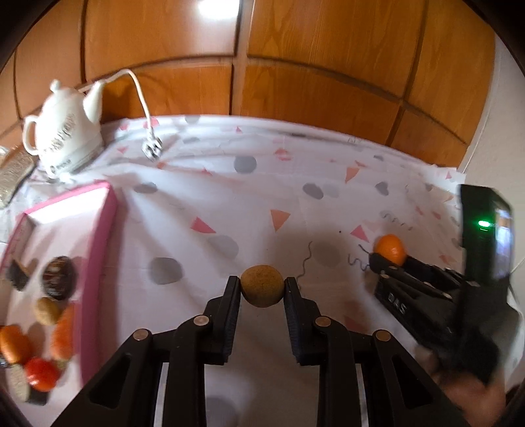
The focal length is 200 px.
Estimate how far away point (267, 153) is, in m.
0.312
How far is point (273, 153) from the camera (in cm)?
31.5
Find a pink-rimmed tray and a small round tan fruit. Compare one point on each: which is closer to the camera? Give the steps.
Pink-rimmed tray: at (98, 256), depth ~ 13.1 cm
Small round tan fruit: at (262, 286), depth ~ 10.6 cm
Comparison: 10.6 < 13.1
Answer: small round tan fruit
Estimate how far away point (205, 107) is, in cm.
34.5
